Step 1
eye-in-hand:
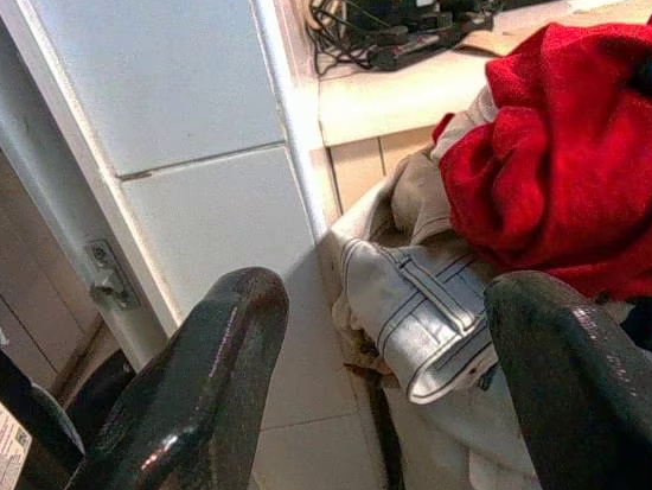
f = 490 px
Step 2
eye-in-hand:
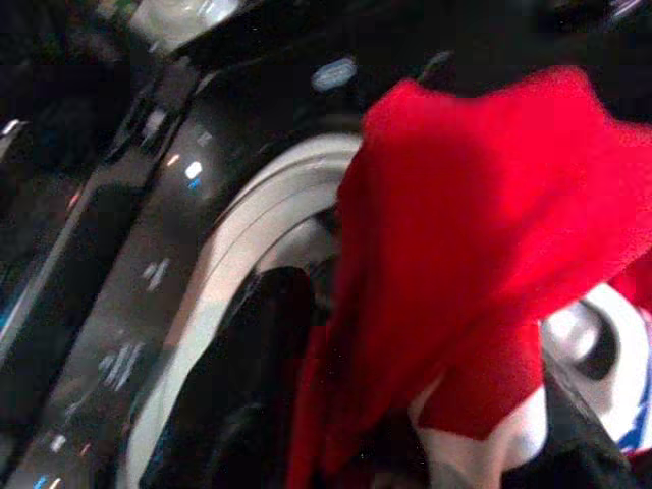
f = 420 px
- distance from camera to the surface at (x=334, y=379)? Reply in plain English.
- It's 7.6 cm away.
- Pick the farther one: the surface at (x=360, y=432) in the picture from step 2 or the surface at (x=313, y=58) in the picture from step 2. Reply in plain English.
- The farther one is the surface at (x=313, y=58) in the picture from step 2.
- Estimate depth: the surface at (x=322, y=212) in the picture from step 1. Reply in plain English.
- Depth: 35.0 cm.
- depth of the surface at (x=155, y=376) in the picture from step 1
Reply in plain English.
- I'd say 6.6 cm.
